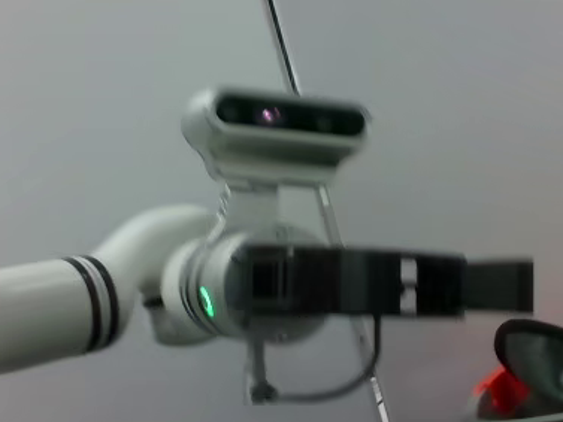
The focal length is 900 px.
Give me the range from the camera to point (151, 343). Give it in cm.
71.7cm
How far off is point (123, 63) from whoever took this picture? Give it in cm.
73.0cm
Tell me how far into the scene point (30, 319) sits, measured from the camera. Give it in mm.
461mm
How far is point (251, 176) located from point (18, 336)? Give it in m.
0.145m
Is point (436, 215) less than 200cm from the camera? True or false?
True
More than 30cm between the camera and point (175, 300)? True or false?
True
